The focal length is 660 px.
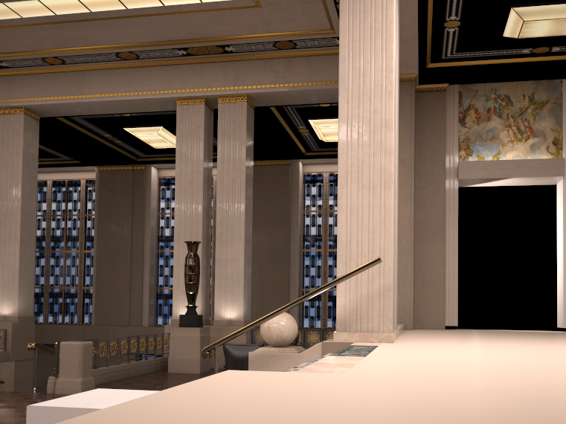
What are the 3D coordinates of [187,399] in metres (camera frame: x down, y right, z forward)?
(0.82, -0.42, 2.79)

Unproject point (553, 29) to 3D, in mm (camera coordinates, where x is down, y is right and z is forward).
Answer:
(-3161, 4722, 11814)

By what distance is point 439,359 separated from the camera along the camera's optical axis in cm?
533

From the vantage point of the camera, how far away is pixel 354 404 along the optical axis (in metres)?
2.72

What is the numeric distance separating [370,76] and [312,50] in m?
7.08

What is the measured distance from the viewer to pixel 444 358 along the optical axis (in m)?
5.51

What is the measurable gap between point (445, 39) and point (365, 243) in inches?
246

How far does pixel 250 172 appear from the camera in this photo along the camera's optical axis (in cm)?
1584

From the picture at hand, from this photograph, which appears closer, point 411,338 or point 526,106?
point 411,338

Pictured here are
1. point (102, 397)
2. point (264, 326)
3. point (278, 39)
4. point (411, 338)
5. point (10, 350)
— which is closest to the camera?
point (102, 397)

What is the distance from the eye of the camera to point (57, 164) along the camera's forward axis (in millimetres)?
23787

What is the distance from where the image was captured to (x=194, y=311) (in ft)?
45.4

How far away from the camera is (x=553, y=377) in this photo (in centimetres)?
398

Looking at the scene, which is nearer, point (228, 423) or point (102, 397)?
point (228, 423)

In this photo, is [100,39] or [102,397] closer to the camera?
[102,397]

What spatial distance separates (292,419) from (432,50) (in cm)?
1202

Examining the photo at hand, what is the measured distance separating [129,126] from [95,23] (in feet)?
16.5

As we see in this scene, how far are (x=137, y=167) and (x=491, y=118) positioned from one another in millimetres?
13088

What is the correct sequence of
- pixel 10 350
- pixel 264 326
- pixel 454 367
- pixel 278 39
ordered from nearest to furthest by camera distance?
1. pixel 454 367
2. pixel 264 326
3. pixel 278 39
4. pixel 10 350

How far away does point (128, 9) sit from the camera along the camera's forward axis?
44.7 ft

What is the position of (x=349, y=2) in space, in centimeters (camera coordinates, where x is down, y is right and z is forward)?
(-264, 85, 867)

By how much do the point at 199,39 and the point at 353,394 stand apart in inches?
511

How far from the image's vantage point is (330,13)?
13444 mm
